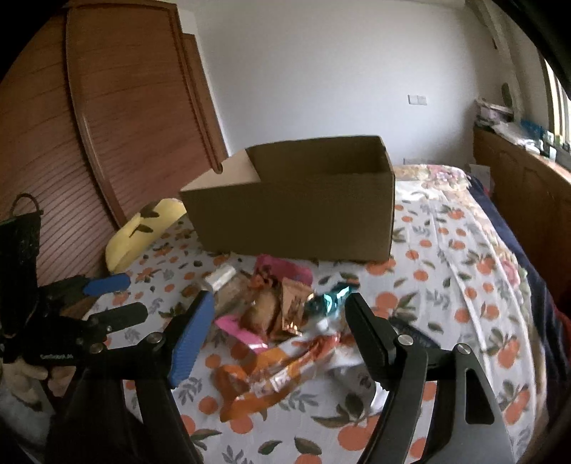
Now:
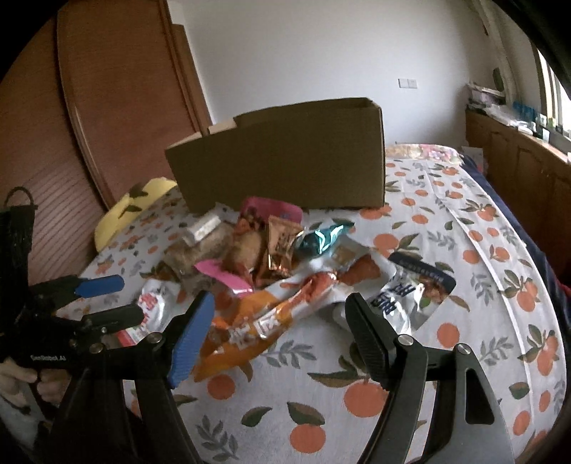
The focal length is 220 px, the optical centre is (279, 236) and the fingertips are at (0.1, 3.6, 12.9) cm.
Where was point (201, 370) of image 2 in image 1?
[226, 412]
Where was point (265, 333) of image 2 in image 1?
[278, 386]
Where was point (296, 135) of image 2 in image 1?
[310, 196]
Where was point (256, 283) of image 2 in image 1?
[269, 338]
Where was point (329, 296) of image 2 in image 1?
[332, 358]
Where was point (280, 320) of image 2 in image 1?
[291, 376]
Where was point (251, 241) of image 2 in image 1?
[266, 302]
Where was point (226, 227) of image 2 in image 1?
[242, 278]
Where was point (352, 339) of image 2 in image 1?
[348, 390]
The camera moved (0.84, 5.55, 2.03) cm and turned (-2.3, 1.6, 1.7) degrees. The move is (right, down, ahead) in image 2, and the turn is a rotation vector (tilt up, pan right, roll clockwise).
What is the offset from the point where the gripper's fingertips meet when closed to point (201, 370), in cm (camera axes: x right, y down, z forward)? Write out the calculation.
Same point in image 1: (226, 412)
Lens distortion: too large to triangulate
Estimated depth ≈ 12.3 cm
Right of the camera ≈ -5.3 cm
Down from the camera ≈ 9.2 cm
From the fingertips = (right, down, depth) - fingertips = (-5.3, 9.2, 12.3) - (0.1, 3.6, 12.9) = (-5.4, 5.6, -0.6) cm
Between the fingers? no
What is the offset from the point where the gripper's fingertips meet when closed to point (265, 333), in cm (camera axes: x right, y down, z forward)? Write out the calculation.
Same point in image 1: (278, 386)
Lens distortion: too large to triangulate
Estimated depth ≈ 14.0 cm
Right of the camera ≈ -1.0 cm
Down from the camera ≈ 6.6 cm
From the fingertips = (right, down, depth) - fingertips = (-1.0, 6.6, 14.0) - (0.1, 3.6, 12.9) = (-1.1, 3.0, 1.1) cm
Between the fingers? no
